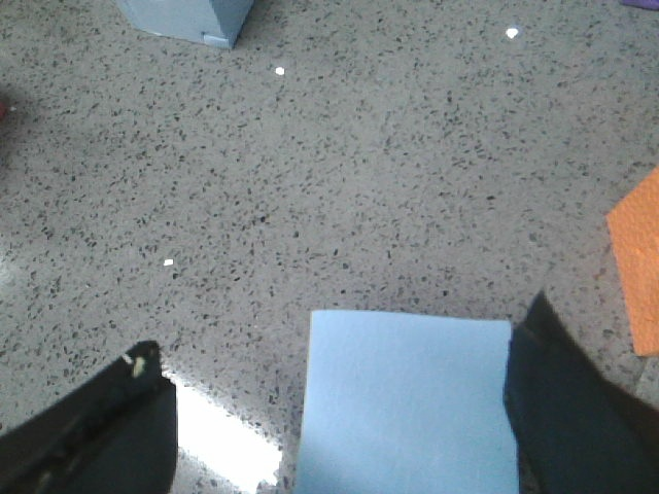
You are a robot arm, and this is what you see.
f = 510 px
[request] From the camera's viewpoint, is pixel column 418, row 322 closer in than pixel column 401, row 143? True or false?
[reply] true
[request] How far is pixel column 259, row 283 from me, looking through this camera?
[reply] approx. 0.222 metres
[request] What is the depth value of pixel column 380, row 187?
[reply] approx. 0.233 metres
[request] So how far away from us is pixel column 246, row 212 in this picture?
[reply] approx. 0.235 metres
